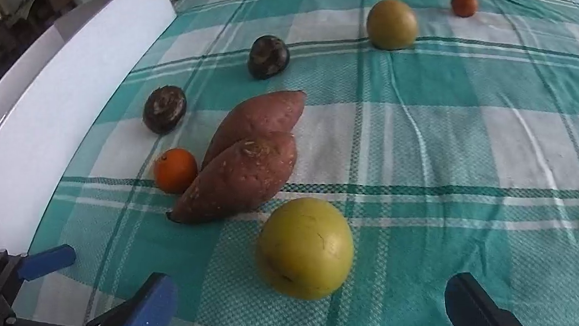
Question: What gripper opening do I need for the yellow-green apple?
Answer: 4.6 centimetres.

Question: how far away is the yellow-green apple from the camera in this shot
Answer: 13.5 centimetres.

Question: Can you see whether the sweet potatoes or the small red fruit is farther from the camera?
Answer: The small red fruit.

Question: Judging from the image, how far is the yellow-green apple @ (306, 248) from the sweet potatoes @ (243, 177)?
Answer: 6.3 centimetres.

